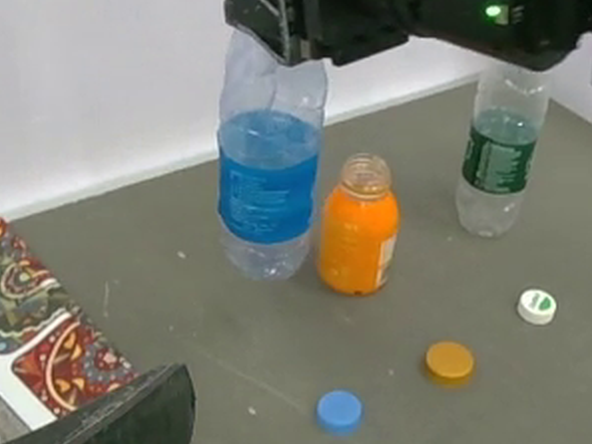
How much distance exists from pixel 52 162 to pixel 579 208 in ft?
1.724

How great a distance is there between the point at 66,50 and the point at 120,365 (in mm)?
296

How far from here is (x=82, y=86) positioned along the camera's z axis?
0.749m

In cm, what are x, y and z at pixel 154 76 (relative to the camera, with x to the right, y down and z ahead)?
(-13.3, -13.8, 78.5)

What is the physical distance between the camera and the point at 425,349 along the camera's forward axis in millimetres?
628

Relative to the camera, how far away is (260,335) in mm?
635

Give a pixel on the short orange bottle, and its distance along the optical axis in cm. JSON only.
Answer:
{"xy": [359, 231], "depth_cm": 63.1}

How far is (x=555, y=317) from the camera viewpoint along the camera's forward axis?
26.05 inches

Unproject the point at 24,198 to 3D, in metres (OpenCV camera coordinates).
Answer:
(-0.251, -0.021, 0.775)

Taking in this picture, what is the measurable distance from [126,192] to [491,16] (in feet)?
1.789

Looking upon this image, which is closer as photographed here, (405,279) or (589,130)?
(405,279)

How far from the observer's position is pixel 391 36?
38.9 centimetres

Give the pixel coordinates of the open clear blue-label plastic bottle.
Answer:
(272,184)

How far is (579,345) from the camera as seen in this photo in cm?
63.5

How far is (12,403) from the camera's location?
0.570 meters

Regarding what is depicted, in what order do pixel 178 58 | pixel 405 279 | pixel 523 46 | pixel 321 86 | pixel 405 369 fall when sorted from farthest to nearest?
1. pixel 178 58
2. pixel 405 279
3. pixel 405 369
4. pixel 321 86
5. pixel 523 46

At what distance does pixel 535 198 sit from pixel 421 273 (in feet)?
0.618

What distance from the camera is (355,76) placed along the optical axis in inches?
36.72

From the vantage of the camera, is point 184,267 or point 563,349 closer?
point 563,349
